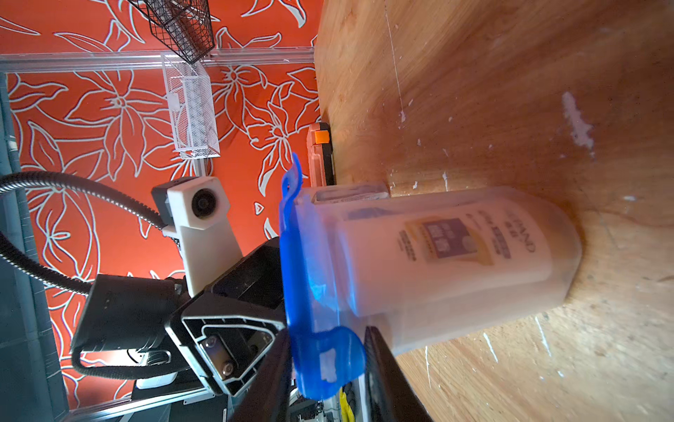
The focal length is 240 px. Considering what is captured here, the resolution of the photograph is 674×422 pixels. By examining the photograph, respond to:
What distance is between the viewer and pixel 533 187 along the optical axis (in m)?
0.138

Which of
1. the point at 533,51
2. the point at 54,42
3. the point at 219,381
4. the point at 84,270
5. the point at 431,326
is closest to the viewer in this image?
the point at 431,326

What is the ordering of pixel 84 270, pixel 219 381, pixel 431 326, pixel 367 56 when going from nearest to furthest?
pixel 431 326
pixel 219 381
pixel 367 56
pixel 84 270

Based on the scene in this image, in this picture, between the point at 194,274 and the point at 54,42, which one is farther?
the point at 54,42

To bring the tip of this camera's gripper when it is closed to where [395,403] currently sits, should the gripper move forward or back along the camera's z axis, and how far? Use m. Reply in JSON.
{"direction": "back", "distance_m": 0.034}

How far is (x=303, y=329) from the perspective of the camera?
0.087 m

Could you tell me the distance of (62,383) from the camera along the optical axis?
760 millimetres

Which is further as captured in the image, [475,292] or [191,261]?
[191,261]

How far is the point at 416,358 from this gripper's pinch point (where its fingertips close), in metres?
0.283

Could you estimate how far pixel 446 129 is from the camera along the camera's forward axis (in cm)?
20.5

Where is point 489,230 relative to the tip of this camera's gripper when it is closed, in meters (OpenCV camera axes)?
(0.076, -0.040, 0.017)

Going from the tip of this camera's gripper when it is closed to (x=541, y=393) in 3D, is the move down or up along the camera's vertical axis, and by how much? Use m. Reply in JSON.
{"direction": "down", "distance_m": 0.059}

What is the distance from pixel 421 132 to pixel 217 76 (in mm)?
807

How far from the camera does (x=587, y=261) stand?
0.381ft

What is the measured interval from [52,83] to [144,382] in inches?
37.98

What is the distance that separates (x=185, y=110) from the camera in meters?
0.733

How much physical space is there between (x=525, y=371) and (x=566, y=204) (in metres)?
0.109

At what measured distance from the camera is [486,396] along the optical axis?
19.5 centimetres

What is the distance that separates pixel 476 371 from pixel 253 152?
2.643ft

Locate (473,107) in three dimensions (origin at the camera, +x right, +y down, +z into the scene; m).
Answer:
(0.106, -0.068, 0.174)

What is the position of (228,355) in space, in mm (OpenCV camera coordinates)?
(-72, 99, 168)

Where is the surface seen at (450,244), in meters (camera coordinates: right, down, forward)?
(0.054, 0.016, 0.106)

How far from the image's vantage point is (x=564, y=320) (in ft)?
0.425

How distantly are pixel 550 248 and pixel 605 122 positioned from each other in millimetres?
57

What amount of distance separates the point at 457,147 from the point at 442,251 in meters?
0.124

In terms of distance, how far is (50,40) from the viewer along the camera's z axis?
631 millimetres
